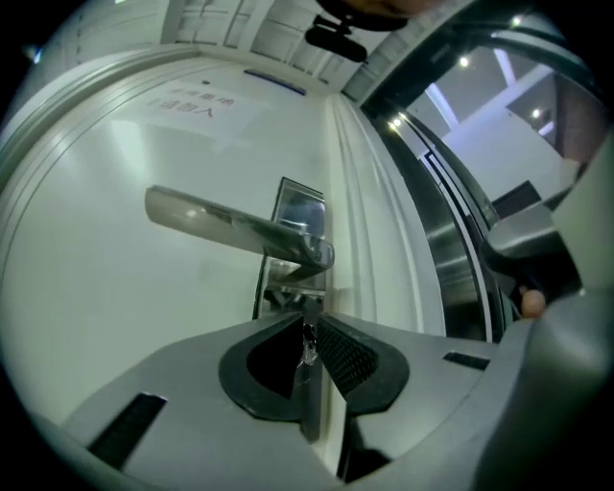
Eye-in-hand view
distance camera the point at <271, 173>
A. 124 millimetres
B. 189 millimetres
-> B
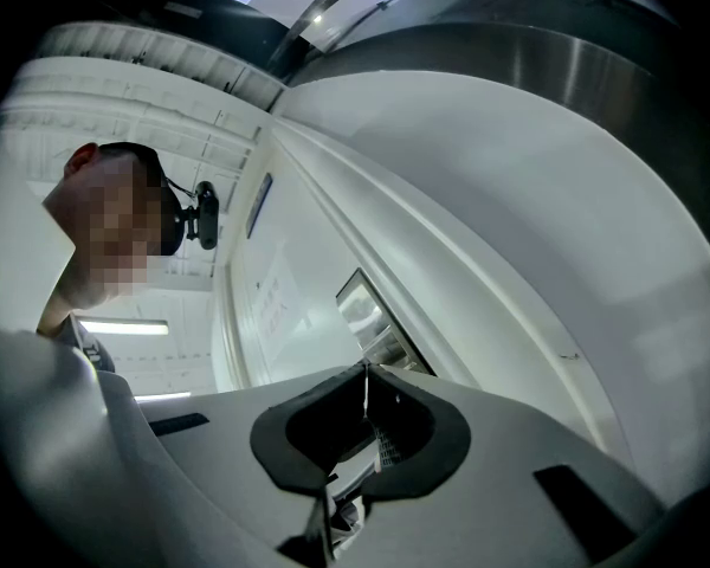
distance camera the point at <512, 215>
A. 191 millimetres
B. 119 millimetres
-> B
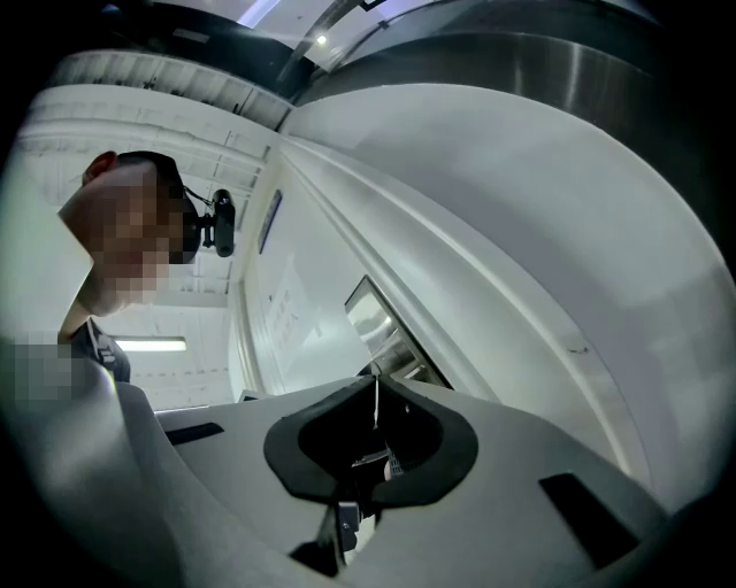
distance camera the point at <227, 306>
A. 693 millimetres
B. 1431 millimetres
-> B
